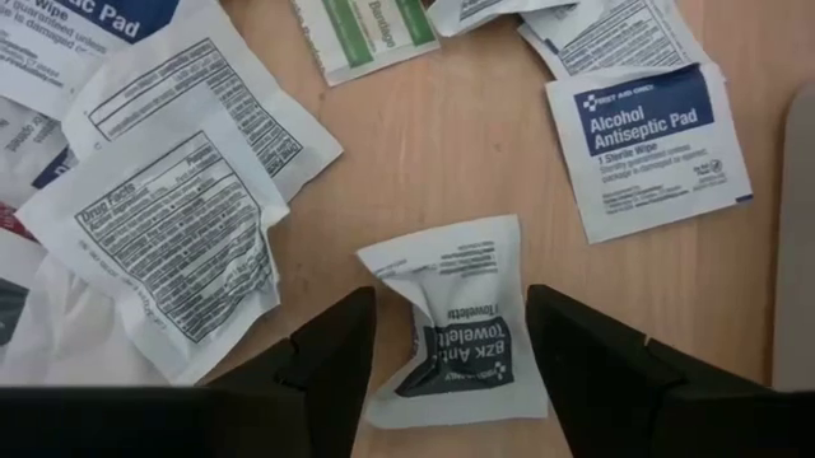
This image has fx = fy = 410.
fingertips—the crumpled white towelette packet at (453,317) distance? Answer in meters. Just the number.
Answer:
0.006
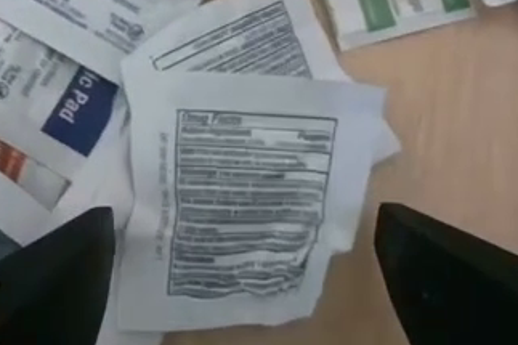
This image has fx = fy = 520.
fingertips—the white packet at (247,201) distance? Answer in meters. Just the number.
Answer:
0.006
